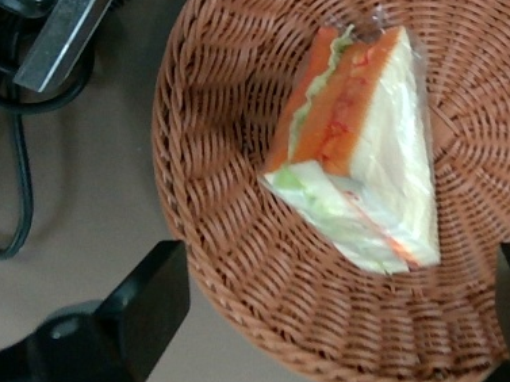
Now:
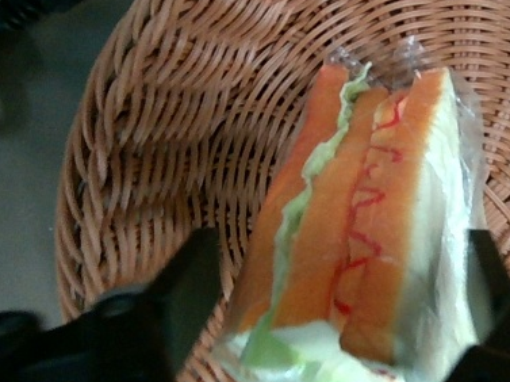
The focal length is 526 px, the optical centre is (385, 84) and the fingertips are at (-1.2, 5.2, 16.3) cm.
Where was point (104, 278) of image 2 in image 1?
[184, 171]
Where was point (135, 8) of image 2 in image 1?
out of view
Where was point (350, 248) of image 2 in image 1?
[331, 130]
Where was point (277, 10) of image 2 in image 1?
out of view
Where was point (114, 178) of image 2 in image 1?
[186, 106]
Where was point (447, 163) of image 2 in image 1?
[396, 85]
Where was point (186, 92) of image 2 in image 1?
[228, 49]
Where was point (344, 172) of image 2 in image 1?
[331, 93]
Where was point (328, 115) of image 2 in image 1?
[322, 60]
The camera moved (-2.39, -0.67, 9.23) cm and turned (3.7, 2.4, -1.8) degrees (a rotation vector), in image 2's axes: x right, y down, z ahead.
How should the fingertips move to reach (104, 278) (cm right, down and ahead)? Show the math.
Same point in image 1: (184, 171)
Lens distortion: small
Without the rotation = (184, 171) rotated by (-3.7, -2.4, 1.8) degrees = (152, 201)
Parallax in y = 201 - 278 = -77 px
Pixels from centre = 201 - 84 = 117 px
Depth = (focal length * move down - pixels from centre * move ahead) / parallax = (526 * (-0.67) - 117 * 9.23) / (-77) = (-352.42 - 1079.91) / (-77) = -1432.33 / (-77) = 18.6 cm
Right of the camera = (x - centre x) * depth / focal length = (104 - 385) * 18.6 / 526 = -9.9 cm
Down from the camera = (y - centre y) * depth / focal length = (278 - 84) * 18.6 / 526 = 6.9 cm
From the fingertips = (right, down, depth) - fingertips = (-9.9, 6.9, 18.6) - (-1.2, 5.2, 16.3) = (-8.7, 1.7, 2.3) cm
Would the fingertips close on that exact spot? no
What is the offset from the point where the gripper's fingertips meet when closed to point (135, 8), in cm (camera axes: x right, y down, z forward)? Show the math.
Same point in image 1: out of view, so can't triangulate
Depth by eye ≈ 17.5 cm
Right of the camera = (x - centre x) * depth / focal length = (135 - 385) * 17.5 / 526 = -8.3 cm
Down from the camera = (y - centre y) * depth / focal length = (8 - 84) * 17.5 / 526 = -2.5 cm
From the fingertips = (right, down, depth) - fingertips = (-8.3, -2.5, 17.5) - (-1.2, 5.2, 16.3) = (-7.1, -7.7, 1.2) cm
Would the fingertips close on that exact spot? no
